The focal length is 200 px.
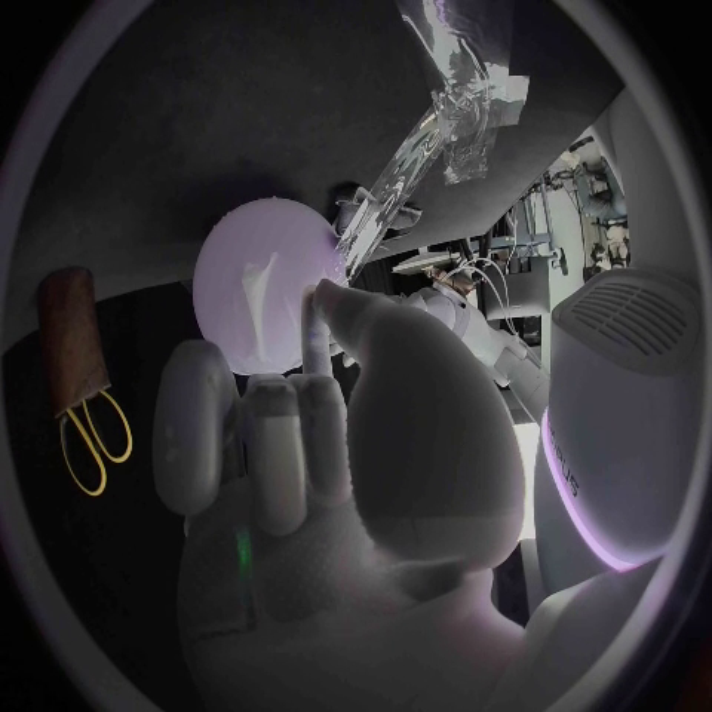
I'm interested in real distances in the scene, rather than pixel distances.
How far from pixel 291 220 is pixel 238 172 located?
6.2 centimetres

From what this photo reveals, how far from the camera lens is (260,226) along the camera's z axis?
0.136 m

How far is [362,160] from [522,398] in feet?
1.825

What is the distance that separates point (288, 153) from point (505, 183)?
1.042ft

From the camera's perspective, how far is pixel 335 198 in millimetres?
223

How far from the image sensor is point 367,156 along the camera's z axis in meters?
0.161

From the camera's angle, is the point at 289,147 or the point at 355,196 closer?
the point at 289,147

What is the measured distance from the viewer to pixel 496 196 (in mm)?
261

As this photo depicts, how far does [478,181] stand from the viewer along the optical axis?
0.218 metres

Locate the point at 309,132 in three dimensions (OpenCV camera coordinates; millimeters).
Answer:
(-32, -138, 116)

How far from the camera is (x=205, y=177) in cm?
11.1

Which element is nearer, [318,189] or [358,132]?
[358,132]

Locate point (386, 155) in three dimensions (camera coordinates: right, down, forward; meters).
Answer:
(0.037, -0.163, 0.163)

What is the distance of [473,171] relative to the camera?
19.1 centimetres

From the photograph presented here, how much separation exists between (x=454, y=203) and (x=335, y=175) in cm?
24.3

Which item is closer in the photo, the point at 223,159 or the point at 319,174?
the point at 223,159

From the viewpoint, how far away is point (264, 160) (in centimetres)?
12.8

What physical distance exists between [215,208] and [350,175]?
14.5cm

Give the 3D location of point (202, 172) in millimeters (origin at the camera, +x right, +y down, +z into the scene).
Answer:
(-115, -113, 105)

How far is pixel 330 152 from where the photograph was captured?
14.4 cm

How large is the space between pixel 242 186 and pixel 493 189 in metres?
0.359
